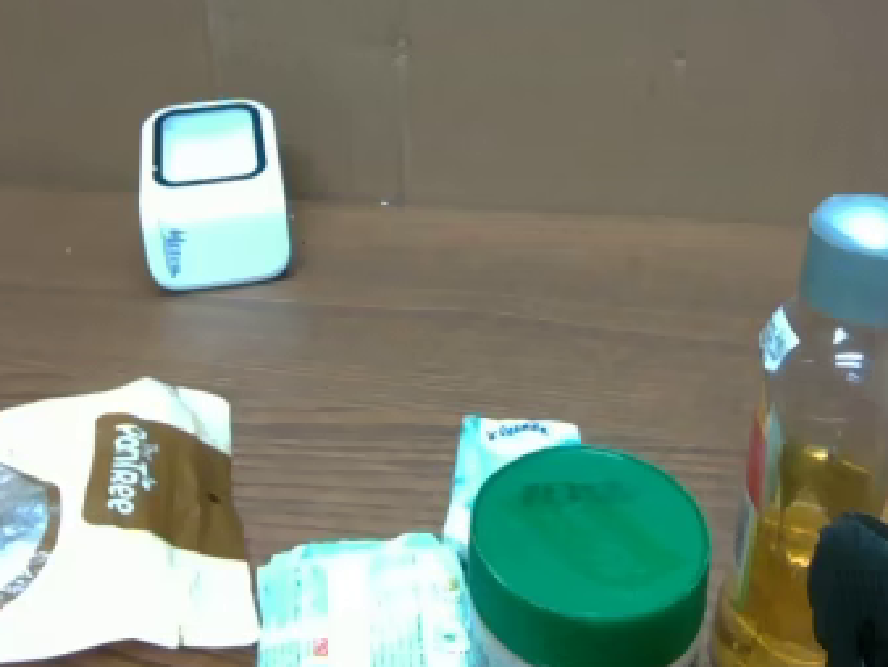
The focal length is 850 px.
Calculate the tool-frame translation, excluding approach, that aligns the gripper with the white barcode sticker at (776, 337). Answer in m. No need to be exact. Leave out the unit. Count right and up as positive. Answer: 0.10, -0.05
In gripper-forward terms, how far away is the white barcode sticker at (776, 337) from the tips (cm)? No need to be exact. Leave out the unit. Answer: 13
